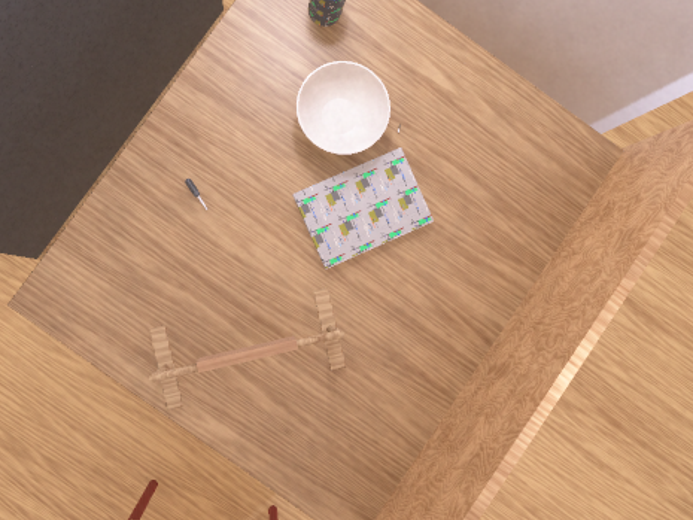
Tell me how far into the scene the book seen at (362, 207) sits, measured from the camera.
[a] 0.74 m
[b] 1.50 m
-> b
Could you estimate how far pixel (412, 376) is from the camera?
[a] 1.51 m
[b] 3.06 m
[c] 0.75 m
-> a
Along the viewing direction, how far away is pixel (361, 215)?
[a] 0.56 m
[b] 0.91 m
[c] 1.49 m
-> c
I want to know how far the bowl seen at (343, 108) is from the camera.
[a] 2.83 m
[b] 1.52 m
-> b
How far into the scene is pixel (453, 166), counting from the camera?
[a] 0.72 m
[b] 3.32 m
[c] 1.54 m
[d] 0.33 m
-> c
